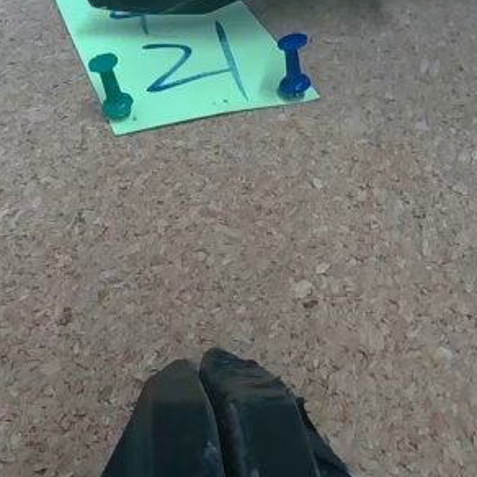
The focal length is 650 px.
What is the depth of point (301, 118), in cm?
15.2
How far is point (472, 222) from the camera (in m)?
0.13
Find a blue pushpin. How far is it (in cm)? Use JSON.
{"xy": [293, 84], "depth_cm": 15.3}
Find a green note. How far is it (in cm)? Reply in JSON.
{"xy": [185, 66], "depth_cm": 16.4}
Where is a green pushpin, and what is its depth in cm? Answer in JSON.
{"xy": [120, 103], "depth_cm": 14.9}
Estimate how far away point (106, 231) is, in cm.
12.9
